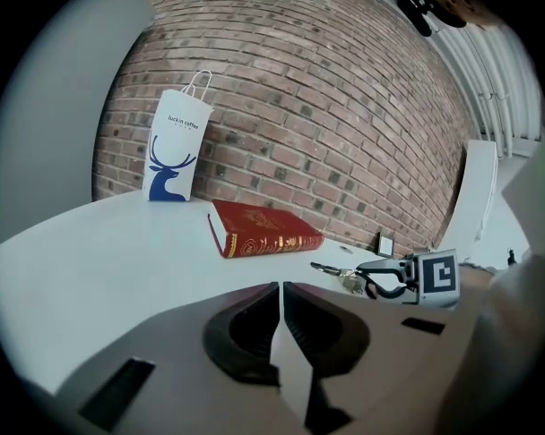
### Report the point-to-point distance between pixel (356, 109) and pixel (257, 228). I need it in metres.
It's about 0.549 m.

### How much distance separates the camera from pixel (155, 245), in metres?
It's about 0.171 m away.

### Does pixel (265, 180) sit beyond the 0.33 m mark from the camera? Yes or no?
yes

